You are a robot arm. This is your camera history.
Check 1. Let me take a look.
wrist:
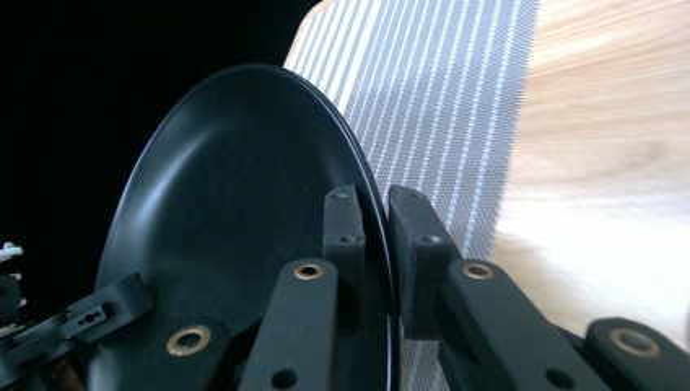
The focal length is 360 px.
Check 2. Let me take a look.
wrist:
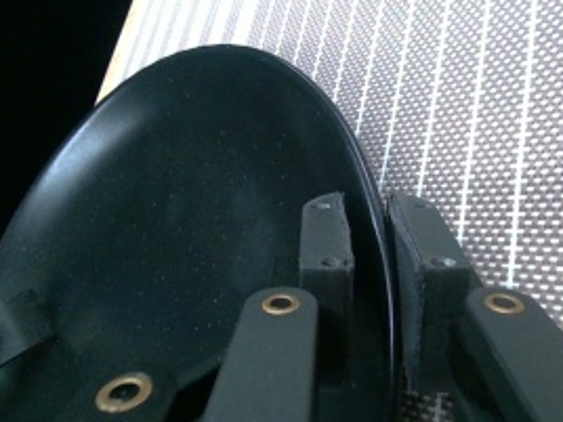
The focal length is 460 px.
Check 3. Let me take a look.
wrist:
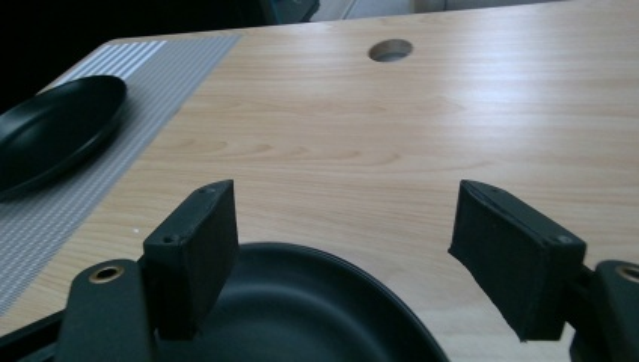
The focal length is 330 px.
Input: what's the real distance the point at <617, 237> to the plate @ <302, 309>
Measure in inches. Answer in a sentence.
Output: Taking depth into account, the point at <617, 237> and the plate @ <302, 309> are 7.2 inches apart.
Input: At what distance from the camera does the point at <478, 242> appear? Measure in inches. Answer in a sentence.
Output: From where the picture was taken, the point at <478, 242> is about 3.4 inches away.
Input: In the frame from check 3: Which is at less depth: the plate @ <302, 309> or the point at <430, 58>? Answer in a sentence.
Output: Between the plate @ <302, 309> and the point at <430, 58>, the lens is nearest to the plate @ <302, 309>.
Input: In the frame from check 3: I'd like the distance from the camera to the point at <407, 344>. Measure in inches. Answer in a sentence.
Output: The scene depth at the point at <407, 344> is 5.8 inches.
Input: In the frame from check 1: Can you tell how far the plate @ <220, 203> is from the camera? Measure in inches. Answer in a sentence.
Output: As far as I can tell, the plate @ <220, 203> is 7.3 inches from the camera.
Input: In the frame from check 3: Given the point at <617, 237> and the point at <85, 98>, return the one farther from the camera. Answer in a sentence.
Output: Between the point at <617, 237> and the point at <85, 98>, the object deeper in the scene is the point at <85, 98>.
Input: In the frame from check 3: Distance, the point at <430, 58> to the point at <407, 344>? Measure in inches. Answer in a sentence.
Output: The distance from the point at <430, 58> to the point at <407, 344> is 11.3 inches.
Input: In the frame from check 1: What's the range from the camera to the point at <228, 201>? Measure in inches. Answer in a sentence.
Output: The camera sees the point at <228, 201> at a depth of 7.2 inches.
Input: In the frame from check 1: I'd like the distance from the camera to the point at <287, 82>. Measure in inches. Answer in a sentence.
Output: The point at <287, 82> sits 6.0 inches from the camera.
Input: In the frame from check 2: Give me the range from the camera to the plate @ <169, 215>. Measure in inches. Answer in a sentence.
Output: The plate @ <169, 215> is at a depth of 7.3 inches.
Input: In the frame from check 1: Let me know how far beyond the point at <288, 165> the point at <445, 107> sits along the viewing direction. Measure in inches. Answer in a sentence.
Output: Relative to the point at <288, 165>, the point at <445, 107> is further back by 2.5 inches.
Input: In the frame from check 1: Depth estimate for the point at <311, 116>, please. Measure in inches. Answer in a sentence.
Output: In camera coordinates, the point at <311, 116> has a depth of 5.5 inches.
